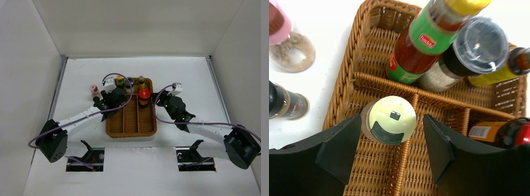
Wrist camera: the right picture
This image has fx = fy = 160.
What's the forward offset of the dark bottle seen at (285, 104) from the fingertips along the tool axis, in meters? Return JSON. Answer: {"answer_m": 0.018}
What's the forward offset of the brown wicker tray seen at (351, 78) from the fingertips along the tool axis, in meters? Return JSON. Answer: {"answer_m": 0.072}
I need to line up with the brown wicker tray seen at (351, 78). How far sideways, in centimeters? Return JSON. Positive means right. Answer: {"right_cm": -5.4}
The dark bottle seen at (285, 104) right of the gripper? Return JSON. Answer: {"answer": false}
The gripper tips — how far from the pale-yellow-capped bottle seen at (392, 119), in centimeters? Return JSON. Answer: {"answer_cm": 0.3}
